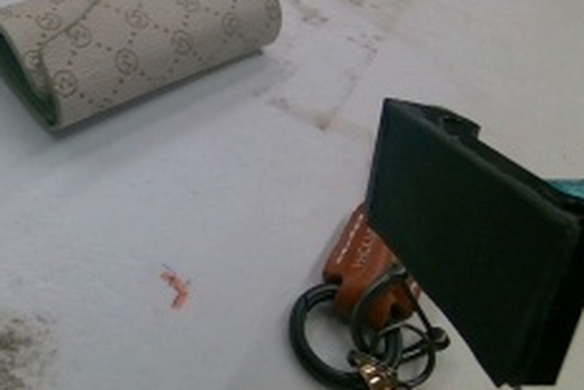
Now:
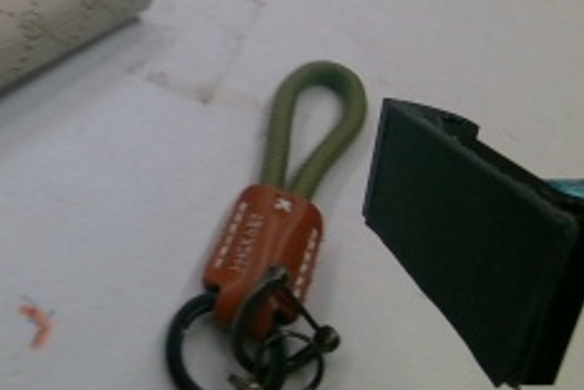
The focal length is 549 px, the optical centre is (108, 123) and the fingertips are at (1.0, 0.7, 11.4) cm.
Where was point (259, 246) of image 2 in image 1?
[376, 250]
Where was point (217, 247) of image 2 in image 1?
[337, 248]
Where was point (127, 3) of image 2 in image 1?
[258, 35]
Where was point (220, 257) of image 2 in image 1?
[340, 256]
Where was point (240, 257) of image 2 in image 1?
[360, 257]
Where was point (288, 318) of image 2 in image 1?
[404, 314]
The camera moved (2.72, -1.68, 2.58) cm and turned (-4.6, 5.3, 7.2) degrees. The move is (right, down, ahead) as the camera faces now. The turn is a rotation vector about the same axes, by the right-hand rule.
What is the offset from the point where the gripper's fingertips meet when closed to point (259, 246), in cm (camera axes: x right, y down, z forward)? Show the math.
Same point in image 1: (376, 250)
Lens distortion: small
Without the rotation = (376, 250) rotated by (4.6, -5.3, -7.2) degrees = (323, 171)
Parallax in y = 171 − 246 = -75 px
Pixels from centre = 171 − 123 = 48 px
Depth = (focal length × move down − pixels from centre × move ahead) ÷ parallax = (549 × (-1.68) − 48 × 2.58) ÷ (-75) = (-922.32 − 123.84) ÷ (-75) = -1046.16 ÷ (-75) = 13.9 cm
Right of the camera = (x − centre x) × depth ÷ focal length = (259 − 108) × 13.9 ÷ 549 = 3.8 cm
Down from the camera = (y − centre y) × depth ÷ focal length = (246 − 123) × 13.9 ÷ 549 = 3.1 cm
Offset = (right, down, depth) − fingertips = (3.8, 3.1, 13.9) − (1.0, 0.7, 11.4) = (2.8, 2.4, 2.5) cm
If I closed now, would that point be between the fingertips? no
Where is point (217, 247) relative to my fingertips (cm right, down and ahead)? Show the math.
Same point in image 1: (337, 248)
Lens distortion: small
Without the rotation = (337, 248) rotated by (4.6, -5.3, -7.2) degrees = (287, 174)
Parallax in y = 174 − 247 = -73 px
Pixels from centre = 174 − 123 = 51 px
Depth = (focal length × move down − pixels from centre × move ahead) ÷ parallax = (549 × (-1.68) − 51 × 2.58) ÷ (-73) = (-922.32 − 131.58) ÷ (-73) = -1053.9 ÷ (-73) = 14.4 cm
Right of the camera = (x − centre x) × depth ÷ focal length = (217 − 108) × 14.4 ÷ 549 = 2.9 cm
Down from the camera = (y − centre y) × depth ÷ focal length = (247 − 123) × 14.4 ÷ 549 = 3.3 cm
Offset = (right, down, depth) − fingertips = (2.9, 3.3, 14.4) − (1.0, 0.7, 11.4) = (1.9, 2.6, 3.0) cm
If I closed now, would that point be between the fingertips? no
